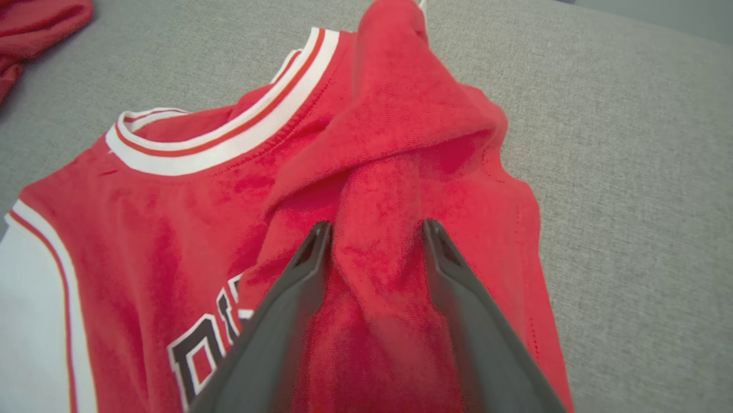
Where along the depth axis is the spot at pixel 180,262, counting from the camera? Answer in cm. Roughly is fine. 14 cm
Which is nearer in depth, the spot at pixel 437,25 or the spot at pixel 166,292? the spot at pixel 166,292
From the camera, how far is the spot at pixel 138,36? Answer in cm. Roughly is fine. 23 cm
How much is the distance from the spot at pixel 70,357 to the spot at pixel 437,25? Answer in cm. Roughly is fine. 30 cm
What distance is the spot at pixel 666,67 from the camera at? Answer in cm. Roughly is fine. 18 cm
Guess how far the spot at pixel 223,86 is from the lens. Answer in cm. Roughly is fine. 20 cm
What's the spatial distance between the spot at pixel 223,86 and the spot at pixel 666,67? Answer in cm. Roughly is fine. 31 cm
